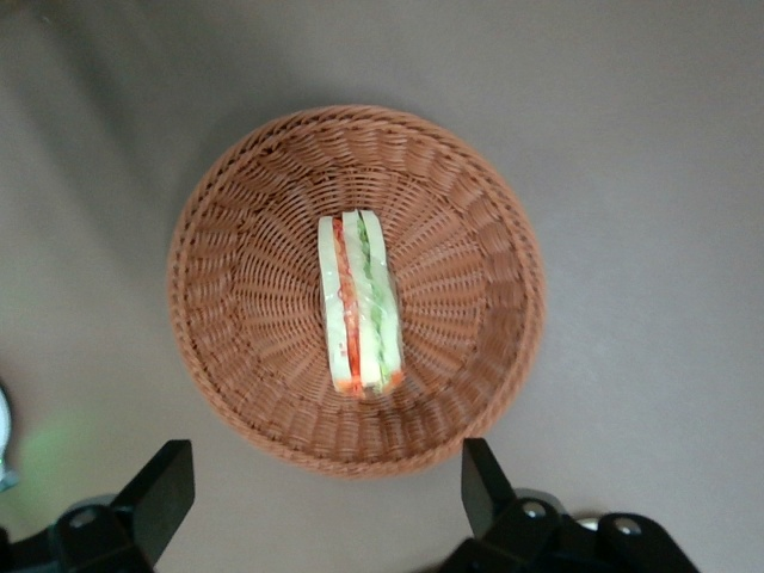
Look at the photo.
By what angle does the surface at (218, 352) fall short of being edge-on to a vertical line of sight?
28 degrees.
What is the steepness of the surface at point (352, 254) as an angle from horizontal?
48 degrees.
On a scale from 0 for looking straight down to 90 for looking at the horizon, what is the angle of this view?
13 degrees.
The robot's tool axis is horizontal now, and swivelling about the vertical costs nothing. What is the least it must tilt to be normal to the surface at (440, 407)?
36 degrees.
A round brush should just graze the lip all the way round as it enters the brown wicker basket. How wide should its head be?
27.2 cm.
